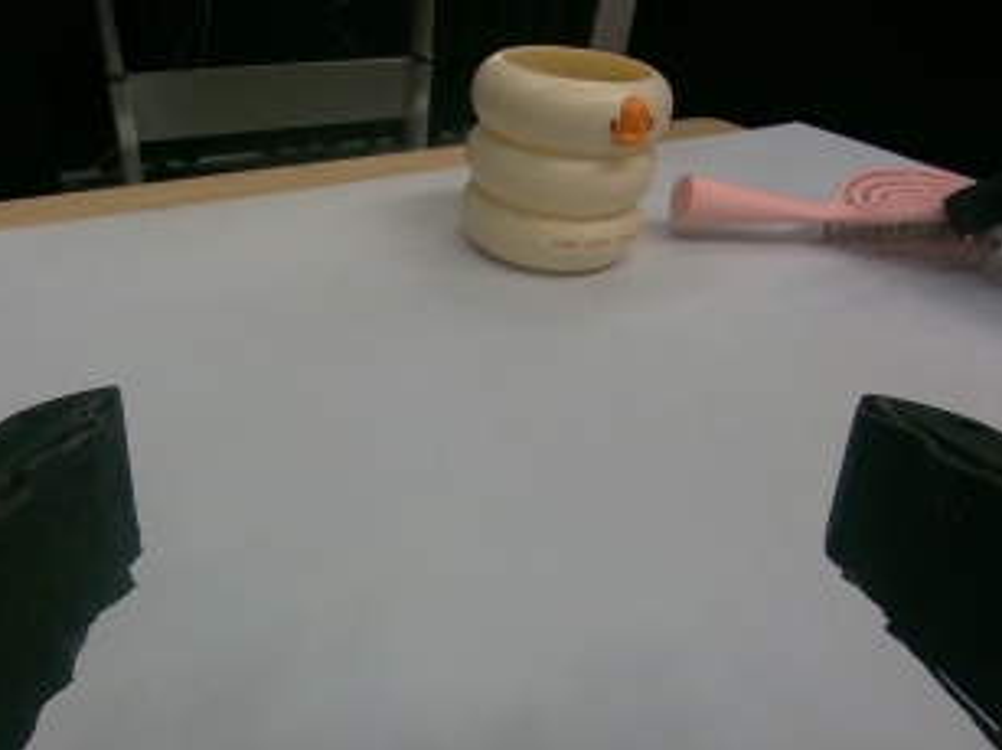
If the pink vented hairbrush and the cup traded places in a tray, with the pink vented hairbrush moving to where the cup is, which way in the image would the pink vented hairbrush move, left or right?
Left
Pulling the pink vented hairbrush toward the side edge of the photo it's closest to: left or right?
Right
